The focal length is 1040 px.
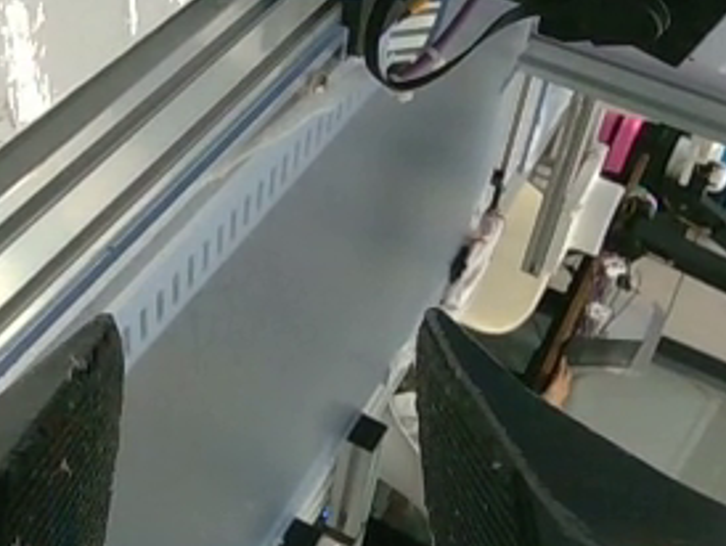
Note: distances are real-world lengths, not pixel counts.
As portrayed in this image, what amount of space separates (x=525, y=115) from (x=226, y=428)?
60.3cm

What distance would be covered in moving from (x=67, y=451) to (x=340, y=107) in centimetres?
40.9

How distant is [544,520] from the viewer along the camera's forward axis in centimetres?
7.9

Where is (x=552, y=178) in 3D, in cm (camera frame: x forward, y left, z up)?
(150.0, -26.7, 13.6)

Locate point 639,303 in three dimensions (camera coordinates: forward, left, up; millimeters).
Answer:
(4269, -1096, -114)

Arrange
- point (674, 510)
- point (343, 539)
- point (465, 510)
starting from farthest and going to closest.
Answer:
point (343, 539)
point (465, 510)
point (674, 510)

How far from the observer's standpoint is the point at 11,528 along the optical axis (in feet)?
0.275

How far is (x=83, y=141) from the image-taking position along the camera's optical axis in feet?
1.005

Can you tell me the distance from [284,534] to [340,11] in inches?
18.00

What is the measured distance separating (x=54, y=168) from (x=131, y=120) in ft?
0.130

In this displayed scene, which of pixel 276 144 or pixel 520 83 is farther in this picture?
pixel 520 83

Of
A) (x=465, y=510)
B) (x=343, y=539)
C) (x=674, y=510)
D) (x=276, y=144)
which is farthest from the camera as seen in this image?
(x=343, y=539)

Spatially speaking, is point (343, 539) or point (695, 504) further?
point (343, 539)

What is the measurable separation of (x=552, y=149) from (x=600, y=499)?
142.6 centimetres

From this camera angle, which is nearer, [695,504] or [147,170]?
[695,504]

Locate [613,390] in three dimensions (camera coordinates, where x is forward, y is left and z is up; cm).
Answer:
(476.7, -110.0, -51.4)

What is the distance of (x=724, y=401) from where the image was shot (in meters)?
4.708

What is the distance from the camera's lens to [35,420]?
9.7 cm

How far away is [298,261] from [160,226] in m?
0.179

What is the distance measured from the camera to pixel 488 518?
97 millimetres

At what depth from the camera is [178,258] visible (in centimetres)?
40.0

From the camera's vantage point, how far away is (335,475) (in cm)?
88.8

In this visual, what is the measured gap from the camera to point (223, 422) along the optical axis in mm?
544
